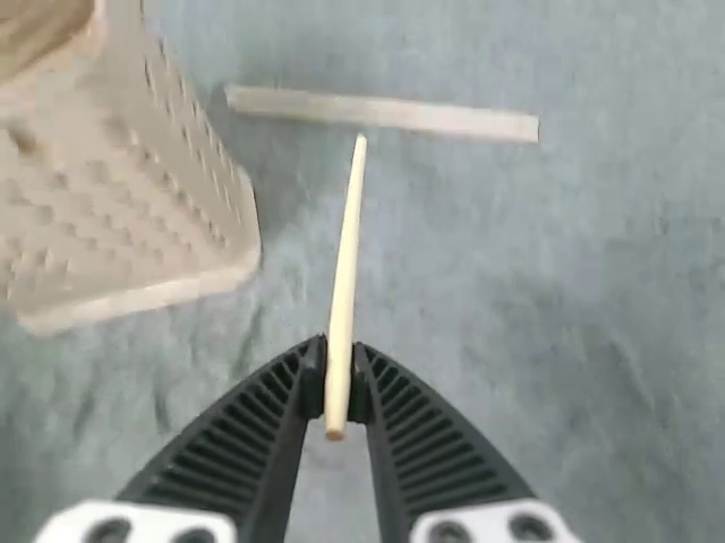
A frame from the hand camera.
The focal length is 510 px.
[request] Estimate how far from the lens the surface at [426, 473] is. (in centimetres) A rough figure will do.
[reply] 9
[request] camera to the surface at [173, 427] longer than camera to the surface at [620, 45]? (Y/N)
[reply] N
[request] Give me the range from the camera to the surface at [699, 375]. (in centimetres) A rough figure will do.
[reply] 25
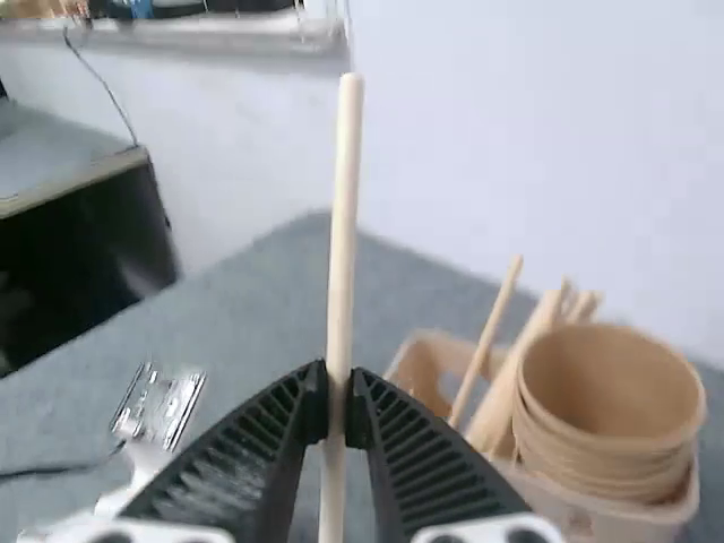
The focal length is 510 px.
[request] Estimate how far from the lens the surface at [91, 39] is. (in centimetres) A rough figure will do.
[reply] 98
[request] camera to the surface at [550, 75] longer than camera to the surface at [190, 197]? (Y/N)
[reply] N
[request] Give me the range from the camera to the surface at [456, 111]. (in centimetres) A rough figure will do.
[reply] 52
